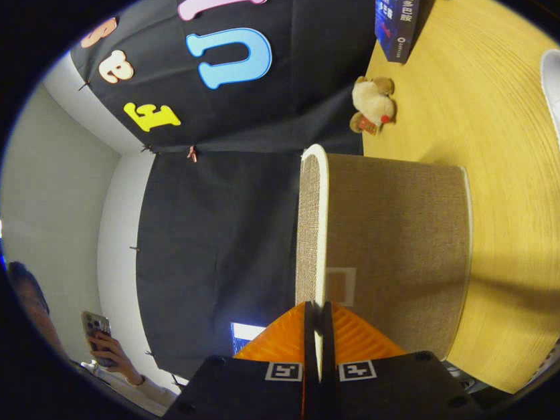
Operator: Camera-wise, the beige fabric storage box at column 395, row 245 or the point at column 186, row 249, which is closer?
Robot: the beige fabric storage box at column 395, row 245
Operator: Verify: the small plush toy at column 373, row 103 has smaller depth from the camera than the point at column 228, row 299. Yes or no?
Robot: yes
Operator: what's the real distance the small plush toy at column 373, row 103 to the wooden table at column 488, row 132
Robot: 31.9 centimetres
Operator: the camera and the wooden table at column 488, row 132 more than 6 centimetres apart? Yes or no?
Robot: yes
